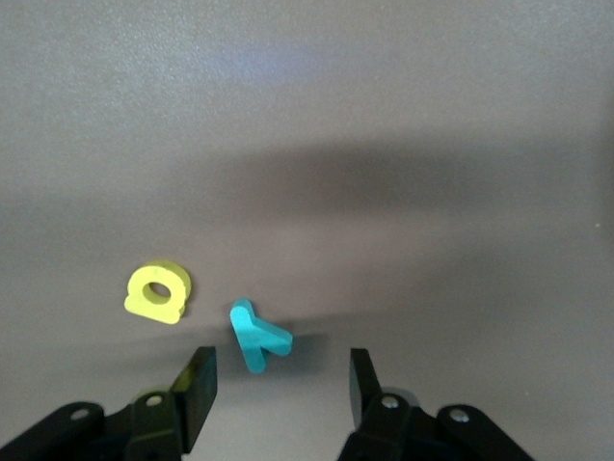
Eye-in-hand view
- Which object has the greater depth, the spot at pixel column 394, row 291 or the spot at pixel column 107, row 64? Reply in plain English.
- The spot at pixel column 394, row 291, it's more distant.
